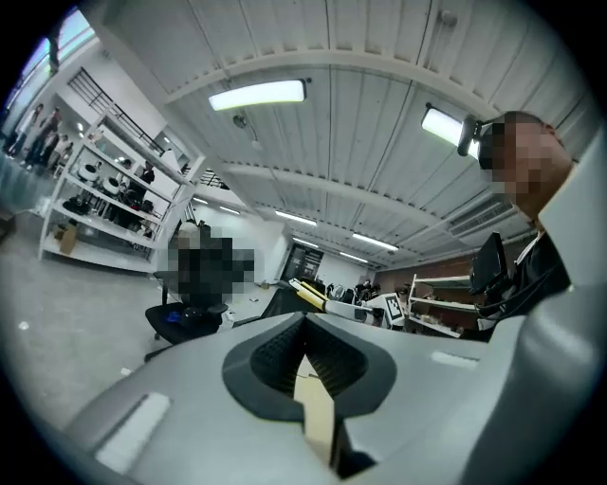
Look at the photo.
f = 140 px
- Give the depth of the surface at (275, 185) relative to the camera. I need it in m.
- approximately 3.378 m
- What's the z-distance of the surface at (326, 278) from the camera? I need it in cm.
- approximately 545.3 cm
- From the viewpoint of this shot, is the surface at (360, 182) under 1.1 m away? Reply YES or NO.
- NO
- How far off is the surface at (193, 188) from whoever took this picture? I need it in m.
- approximately 2.389 m
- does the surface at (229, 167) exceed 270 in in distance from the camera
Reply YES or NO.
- NO
